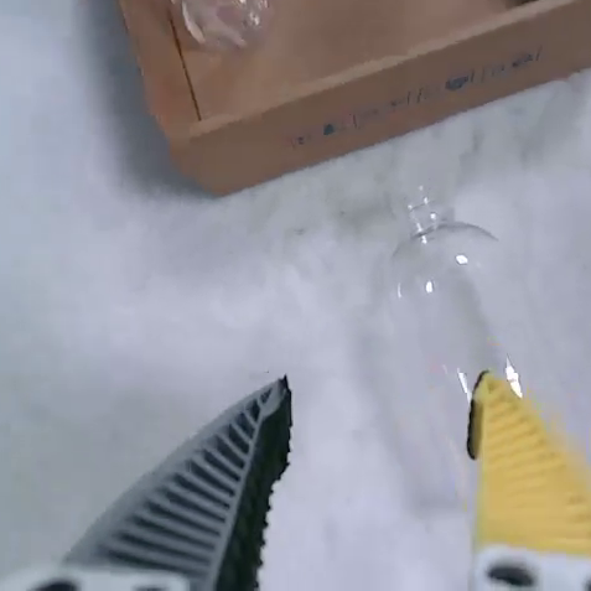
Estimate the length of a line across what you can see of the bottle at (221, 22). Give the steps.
Actual size ≈ 3.4 cm
Edges: (185, 22), (268, 22)
Apparent size = 268 - 185 = 83 px
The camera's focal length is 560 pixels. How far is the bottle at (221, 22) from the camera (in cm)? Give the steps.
Depth = focal length × actual size / apparent size = 560 × 3.4 / 83 = 22.9 cm
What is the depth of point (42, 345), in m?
0.224
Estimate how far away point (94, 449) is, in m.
0.215
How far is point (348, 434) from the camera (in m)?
0.207
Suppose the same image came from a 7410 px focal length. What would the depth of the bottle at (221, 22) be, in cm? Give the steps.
Depth = focal length × actual size / apparent size = 7410 × 3.4 / 83 = 303.5 cm
